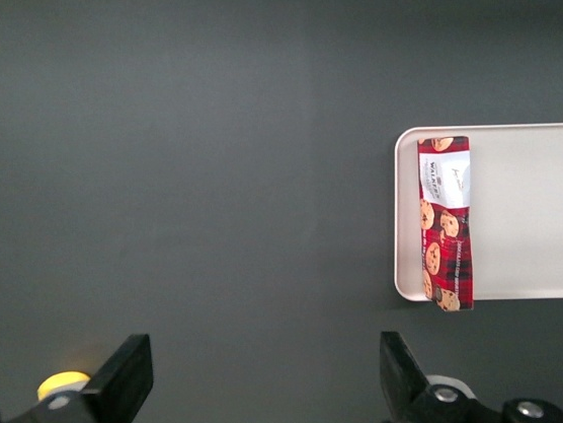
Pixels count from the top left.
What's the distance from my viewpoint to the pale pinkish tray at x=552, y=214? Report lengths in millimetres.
583 millimetres
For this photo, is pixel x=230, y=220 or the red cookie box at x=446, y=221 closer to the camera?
the red cookie box at x=446, y=221
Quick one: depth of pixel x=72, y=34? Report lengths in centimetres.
58 centimetres
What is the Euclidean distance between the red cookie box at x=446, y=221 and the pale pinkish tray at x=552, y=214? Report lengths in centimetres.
20 centimetres
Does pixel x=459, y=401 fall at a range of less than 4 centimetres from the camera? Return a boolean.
false
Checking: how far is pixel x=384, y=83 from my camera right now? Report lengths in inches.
22 inches
